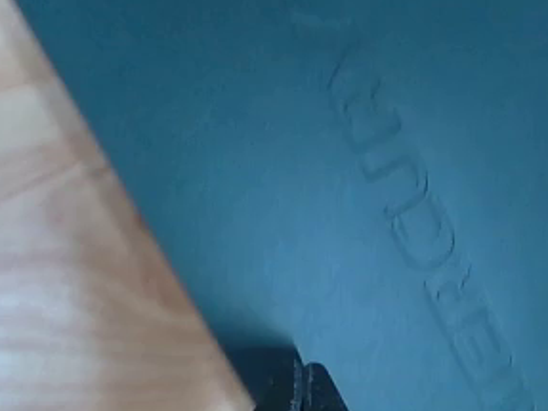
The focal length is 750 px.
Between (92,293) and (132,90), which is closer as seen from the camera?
(132,90)

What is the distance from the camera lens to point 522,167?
0.158 meters

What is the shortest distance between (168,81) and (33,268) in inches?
2.12

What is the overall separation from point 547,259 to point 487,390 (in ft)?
0.104

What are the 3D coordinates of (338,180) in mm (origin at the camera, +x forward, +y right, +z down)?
(149, 13, -5)

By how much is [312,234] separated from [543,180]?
5.3 centimetres

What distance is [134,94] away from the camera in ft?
0.461

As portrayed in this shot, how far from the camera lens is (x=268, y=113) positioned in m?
0.146

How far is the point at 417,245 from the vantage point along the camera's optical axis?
0.504 feet

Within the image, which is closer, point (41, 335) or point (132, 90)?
point (132, 90)

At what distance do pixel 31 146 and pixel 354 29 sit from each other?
0.072 metres

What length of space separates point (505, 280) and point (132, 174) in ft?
0.266

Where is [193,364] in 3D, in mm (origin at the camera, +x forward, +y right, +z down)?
(171, -19, 37)

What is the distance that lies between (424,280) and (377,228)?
0.015 metres

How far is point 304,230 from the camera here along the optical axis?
14.8 centimetres

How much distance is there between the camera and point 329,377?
0.461ft

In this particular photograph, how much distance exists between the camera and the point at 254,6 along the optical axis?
0.144 m

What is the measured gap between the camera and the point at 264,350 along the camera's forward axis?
0.486 ft

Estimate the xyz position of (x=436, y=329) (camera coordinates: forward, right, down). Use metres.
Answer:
(0.156, 0.035, 0.026)

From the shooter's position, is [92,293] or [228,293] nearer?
[228,293]

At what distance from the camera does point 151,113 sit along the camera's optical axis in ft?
0.464
